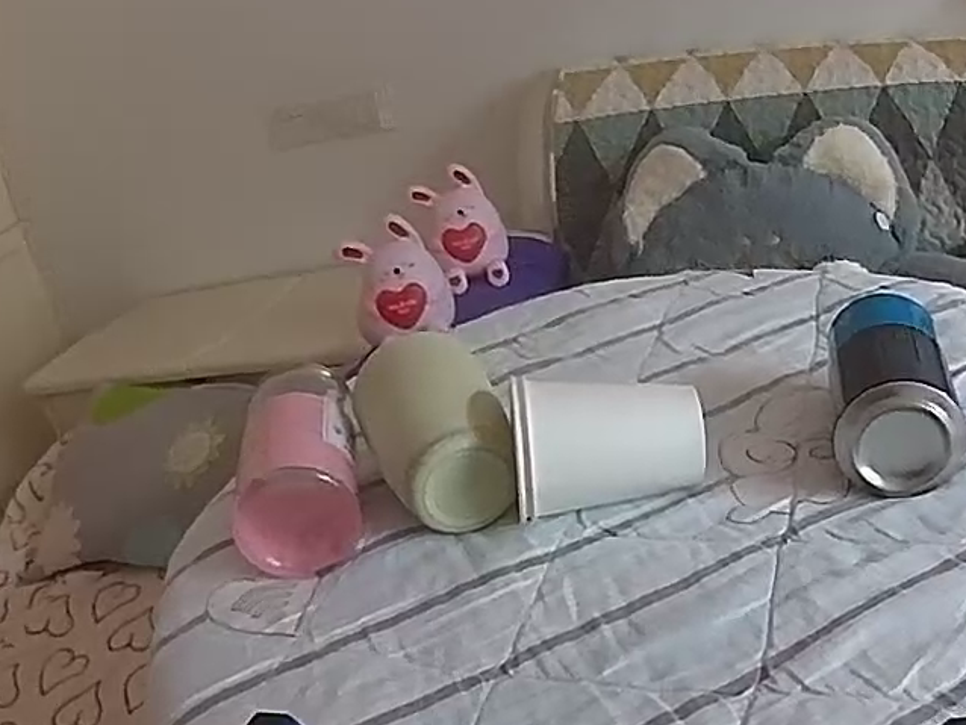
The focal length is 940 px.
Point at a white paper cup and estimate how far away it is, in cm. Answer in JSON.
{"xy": [585, 444], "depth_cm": 44.7}
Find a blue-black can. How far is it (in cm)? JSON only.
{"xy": [904, 430], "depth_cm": 42.2}
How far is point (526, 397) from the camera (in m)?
0.446
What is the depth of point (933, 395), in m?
0.415
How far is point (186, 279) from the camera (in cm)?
187.9
